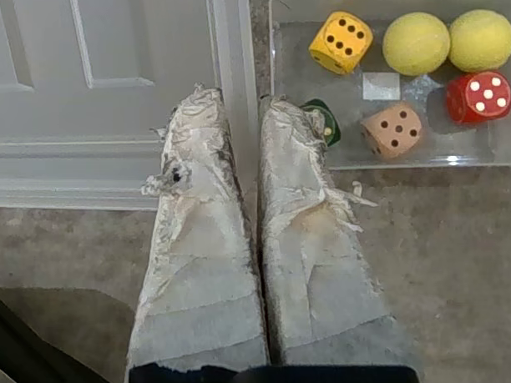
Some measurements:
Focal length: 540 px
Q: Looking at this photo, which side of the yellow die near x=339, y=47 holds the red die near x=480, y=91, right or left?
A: right
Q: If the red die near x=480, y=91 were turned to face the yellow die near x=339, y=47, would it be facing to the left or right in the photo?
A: left
